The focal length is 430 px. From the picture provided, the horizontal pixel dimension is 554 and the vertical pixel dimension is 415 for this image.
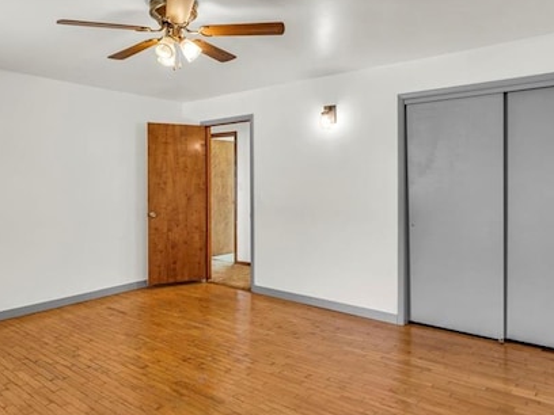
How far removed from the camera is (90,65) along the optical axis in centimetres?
392

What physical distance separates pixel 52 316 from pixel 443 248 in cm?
388

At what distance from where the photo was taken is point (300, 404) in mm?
2748

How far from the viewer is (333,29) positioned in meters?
3.20

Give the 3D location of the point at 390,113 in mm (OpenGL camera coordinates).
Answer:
(1078, 919, -4291)

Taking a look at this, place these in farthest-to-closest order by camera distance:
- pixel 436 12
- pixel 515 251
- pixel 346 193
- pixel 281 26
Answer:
pixel 346 193 > pixel 515 251 > pixel 436 12 > pixel 281 26

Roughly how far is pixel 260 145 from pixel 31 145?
255 cm

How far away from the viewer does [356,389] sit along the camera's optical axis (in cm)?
298

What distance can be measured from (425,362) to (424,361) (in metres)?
0.03

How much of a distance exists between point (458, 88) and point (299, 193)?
1893mm

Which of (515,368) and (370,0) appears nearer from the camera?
(370,0)

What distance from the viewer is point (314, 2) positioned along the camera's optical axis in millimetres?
2690

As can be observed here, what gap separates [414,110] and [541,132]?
1025 millimetres

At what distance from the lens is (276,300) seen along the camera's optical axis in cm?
512

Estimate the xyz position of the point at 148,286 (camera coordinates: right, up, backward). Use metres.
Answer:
(-1.66, -1.02, -5.49)

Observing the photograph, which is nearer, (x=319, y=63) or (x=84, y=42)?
(x=84, y=42)

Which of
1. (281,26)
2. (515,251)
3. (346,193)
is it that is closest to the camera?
(281,26)

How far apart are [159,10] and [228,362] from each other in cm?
251

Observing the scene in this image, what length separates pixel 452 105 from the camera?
4072 mm

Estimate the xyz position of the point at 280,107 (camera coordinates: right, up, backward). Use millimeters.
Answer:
(27, 1171, -5047)

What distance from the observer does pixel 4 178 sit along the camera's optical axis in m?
4.09

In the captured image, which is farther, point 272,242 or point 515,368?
point 272,242

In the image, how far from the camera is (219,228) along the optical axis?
788 centimetres
